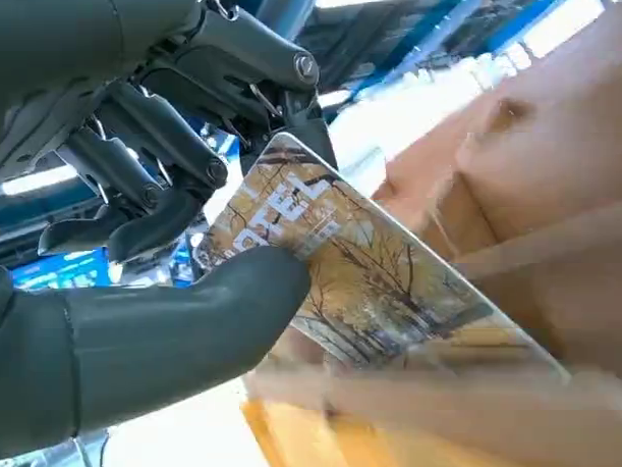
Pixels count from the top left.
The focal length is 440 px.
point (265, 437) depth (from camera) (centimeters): 22
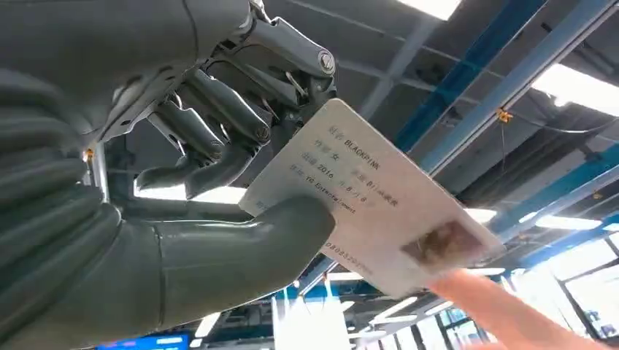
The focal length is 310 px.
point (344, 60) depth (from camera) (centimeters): 221
